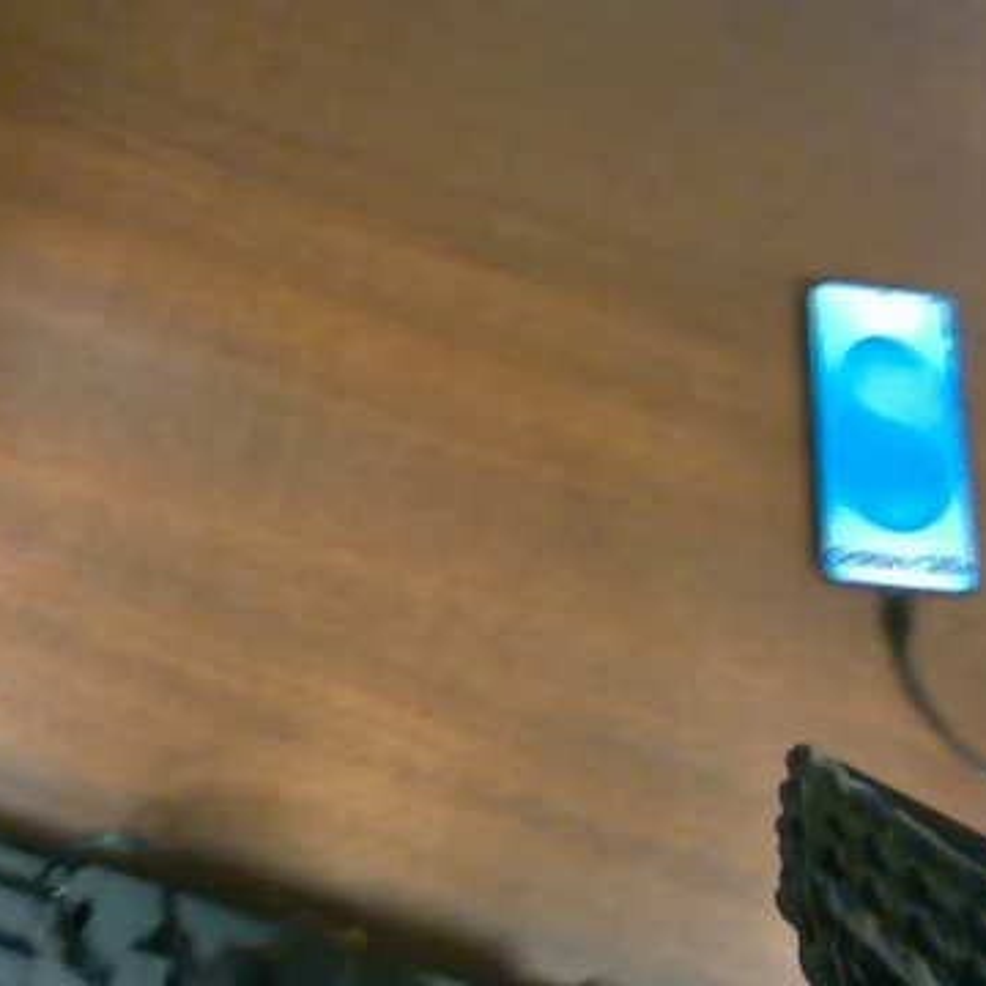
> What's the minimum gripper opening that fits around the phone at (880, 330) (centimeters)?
Something like 7.8 cm.
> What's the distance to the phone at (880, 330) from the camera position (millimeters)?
Estimated at 450 mm.
